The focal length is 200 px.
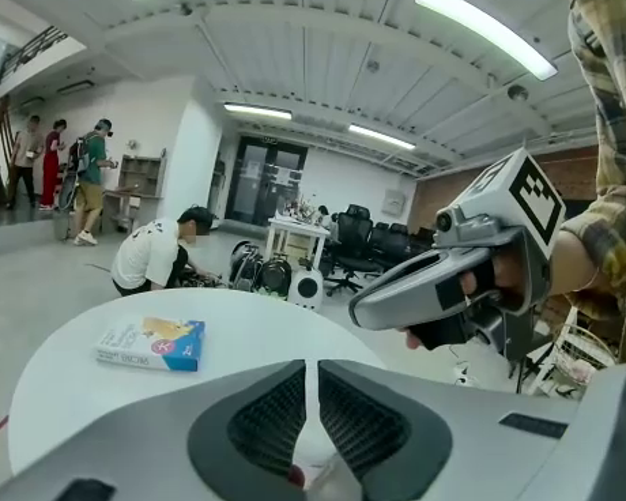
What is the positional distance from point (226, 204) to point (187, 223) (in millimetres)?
3726

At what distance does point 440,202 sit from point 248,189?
4267 millimetres

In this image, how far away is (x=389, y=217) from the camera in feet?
15.939

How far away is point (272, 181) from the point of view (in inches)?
180.50

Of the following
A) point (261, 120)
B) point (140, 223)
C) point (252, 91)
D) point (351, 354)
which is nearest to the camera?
point (351, 354)

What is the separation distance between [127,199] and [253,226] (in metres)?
2.650

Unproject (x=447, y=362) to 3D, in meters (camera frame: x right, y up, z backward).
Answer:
(1.157, -0.955, -1.438)

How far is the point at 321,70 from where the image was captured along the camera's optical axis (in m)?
2.303

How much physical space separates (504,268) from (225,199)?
16.742 feet

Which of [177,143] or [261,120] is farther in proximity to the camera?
[261,120]

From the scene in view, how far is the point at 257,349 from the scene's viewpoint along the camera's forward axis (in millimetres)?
294

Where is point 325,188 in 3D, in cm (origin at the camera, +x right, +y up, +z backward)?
(29.9, 144.3, -468.1)

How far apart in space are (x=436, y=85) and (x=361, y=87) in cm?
104.0

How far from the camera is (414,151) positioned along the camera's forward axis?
402.7cm

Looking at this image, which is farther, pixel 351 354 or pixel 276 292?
pixel 276 292

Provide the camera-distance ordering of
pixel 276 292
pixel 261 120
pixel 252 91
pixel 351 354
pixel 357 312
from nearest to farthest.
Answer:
1. pixel 357 312
2. pixel 351 354
3. pixel 276 292
4. pixel 252 91
5. pixel 261 120

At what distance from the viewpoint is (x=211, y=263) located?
2579 mm

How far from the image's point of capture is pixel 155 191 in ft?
8.649

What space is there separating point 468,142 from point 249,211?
15.260 feet

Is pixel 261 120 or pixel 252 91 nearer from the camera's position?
pixel 252 91

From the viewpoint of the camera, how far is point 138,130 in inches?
97.88

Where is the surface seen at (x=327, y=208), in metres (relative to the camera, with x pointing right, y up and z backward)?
(0.333, 0.973, -4.747)

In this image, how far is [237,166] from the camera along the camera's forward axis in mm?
4499
